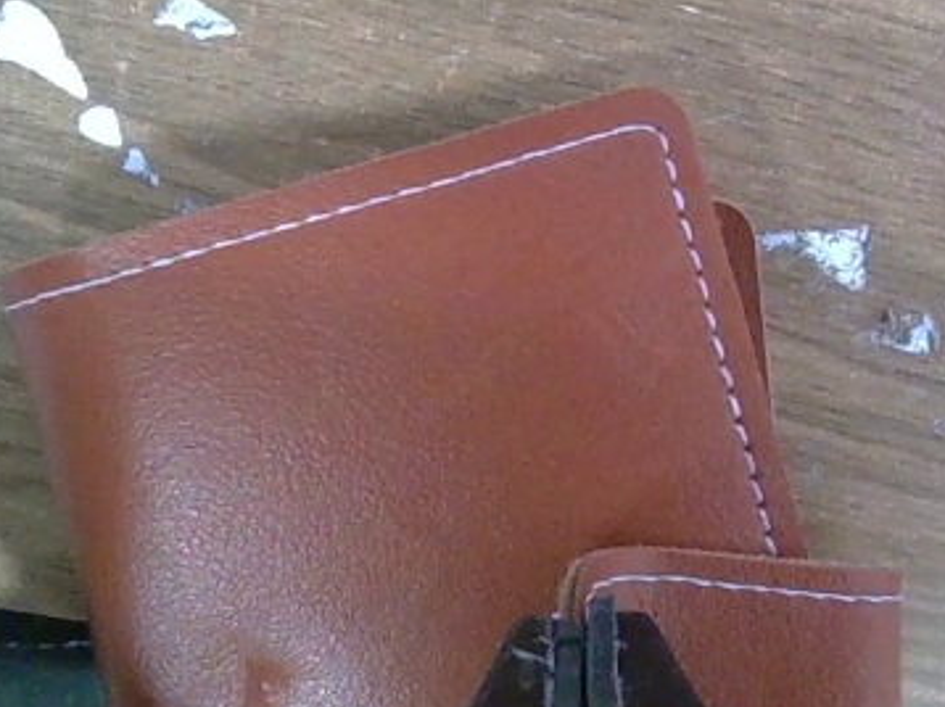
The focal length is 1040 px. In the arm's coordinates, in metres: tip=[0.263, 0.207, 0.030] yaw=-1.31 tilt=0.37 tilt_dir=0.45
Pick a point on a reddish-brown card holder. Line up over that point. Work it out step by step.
Reddish-brown card holder: at (394, 476)
Spot straight below the gripper: (598, 591)
Gap right in the picture: about -0.019 m
Gap up in the picture: about 0.017 m
Picture right, in the arm's axes = (cos(yaw), sin(yaw)) = (cos(-1.31), sin(-1.31)) = (0.258, -0.966)
Picture up, in the arm's axes = (-sin(yaw), cos(yaw)) = (0.966, 0.258)
Move = gap right * picture right + gap up * picture up = -0.019 * (0.258, -0.966) + 0.017 * (0.966, 0.258) = (0.012, 0.023) m
Target = tip + move = (0.263, 0.207) + (0.012, 0.023) = (0.275, 0.230) m
Length of the move = sqrt(0.012^2 + 0.023^2) = 0.026 m
Already lined up (within 0.02 m)? 0.026 >= 0.02, so no
